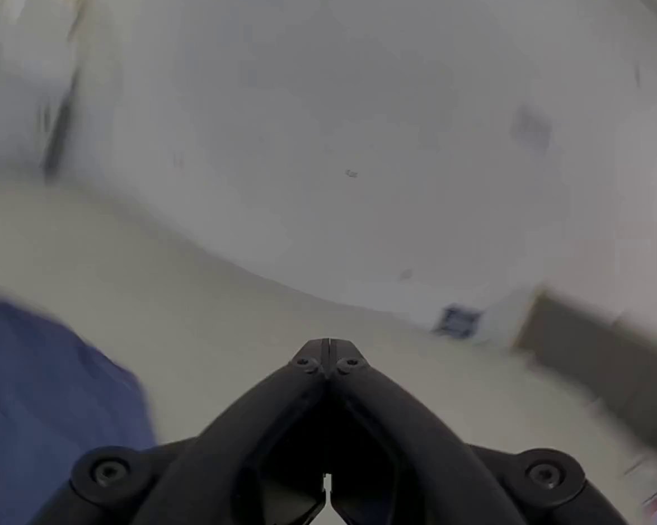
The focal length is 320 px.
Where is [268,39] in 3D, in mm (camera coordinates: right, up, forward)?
(-242, 861, 1011)

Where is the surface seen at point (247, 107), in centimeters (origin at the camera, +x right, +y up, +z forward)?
(-31.2, 58.1, 107.6)

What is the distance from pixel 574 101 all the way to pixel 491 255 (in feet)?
2.896

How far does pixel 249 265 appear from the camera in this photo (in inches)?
47.73

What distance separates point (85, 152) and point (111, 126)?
0.190m

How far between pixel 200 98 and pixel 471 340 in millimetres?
1378

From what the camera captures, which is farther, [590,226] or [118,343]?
[590,226]

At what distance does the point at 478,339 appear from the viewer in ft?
3.589

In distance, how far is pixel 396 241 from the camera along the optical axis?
1203 millimetres

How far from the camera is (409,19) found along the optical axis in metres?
0.998

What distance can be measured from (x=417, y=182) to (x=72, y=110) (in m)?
1.597

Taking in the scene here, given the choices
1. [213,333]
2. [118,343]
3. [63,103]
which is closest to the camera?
[118,343]

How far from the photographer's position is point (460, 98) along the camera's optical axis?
3.544ft

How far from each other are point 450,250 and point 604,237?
92.1 centimetres

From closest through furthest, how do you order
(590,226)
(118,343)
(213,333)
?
(118,343) → (213,333) → (590,226)

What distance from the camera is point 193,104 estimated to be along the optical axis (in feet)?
3.498

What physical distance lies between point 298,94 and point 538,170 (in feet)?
3.520

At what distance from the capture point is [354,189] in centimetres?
115.6

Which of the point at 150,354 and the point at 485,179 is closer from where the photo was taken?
the point at 150,354

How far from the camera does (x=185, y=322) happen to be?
0.673 meters

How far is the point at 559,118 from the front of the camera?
43.21 inches

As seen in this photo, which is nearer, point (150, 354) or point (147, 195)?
point (150, 354)

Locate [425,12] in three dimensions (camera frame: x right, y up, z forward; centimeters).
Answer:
(41.4, 101.7, 98.9)
